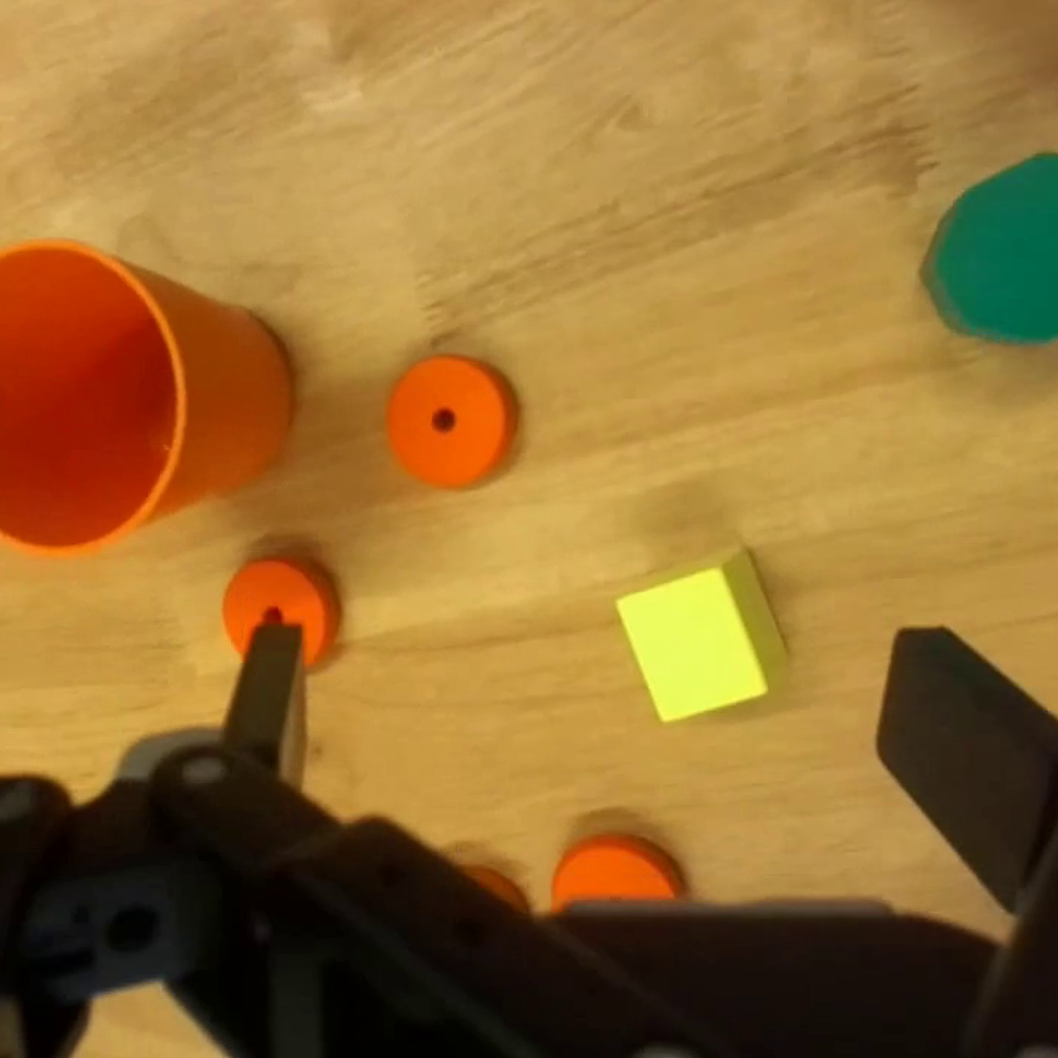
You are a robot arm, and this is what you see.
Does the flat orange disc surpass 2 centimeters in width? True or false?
true
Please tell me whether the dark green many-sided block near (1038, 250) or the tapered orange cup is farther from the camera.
tapered orange cup
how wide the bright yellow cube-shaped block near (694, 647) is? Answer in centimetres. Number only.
3.9
